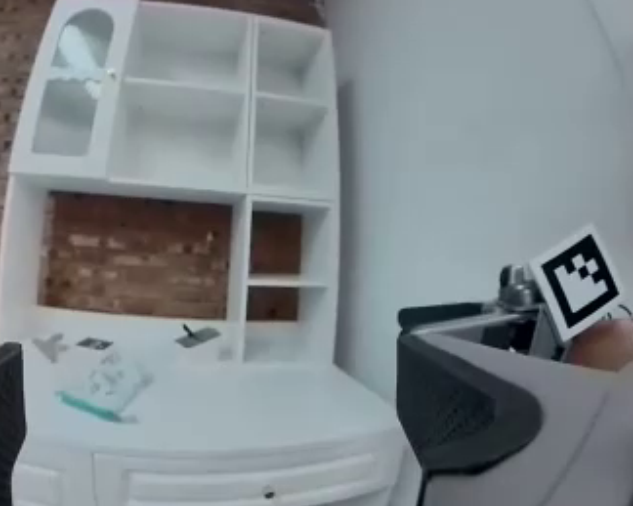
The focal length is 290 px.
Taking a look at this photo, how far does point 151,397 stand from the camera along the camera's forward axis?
1.856ft

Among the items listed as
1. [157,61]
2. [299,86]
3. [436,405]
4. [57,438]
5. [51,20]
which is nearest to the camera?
[436,405]

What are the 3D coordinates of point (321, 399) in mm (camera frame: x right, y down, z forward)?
(25, 348, 708)

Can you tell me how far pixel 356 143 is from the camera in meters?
1.207

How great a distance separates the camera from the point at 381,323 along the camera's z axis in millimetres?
1066

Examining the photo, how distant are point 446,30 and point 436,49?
68mm

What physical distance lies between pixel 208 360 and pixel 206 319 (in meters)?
0.303

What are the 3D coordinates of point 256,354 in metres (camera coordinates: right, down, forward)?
(-0.176, 0.328, 0.932)

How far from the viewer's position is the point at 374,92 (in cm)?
108.9

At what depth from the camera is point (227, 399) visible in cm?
63.7

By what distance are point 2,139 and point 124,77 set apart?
668 mm

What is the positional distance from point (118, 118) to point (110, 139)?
0.093m

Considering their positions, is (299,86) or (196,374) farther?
(299,86)

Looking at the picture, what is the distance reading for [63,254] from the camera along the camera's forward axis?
0.828 metres

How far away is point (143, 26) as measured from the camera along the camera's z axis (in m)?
0.732

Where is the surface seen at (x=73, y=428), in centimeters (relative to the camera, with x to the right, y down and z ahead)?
(-39.2, 34.0, 37.9)

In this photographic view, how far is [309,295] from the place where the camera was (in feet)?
3.540

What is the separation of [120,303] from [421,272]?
103.0 cm

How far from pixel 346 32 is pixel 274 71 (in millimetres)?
437

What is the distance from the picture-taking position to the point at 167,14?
0.715 m

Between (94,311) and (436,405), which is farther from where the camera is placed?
(94,311)

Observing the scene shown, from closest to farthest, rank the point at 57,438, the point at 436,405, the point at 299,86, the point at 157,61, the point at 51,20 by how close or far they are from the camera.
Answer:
the point at 436,405 < the point at 57,438 < the point at 51,20 < the point at 157,61 < the point at 299,86
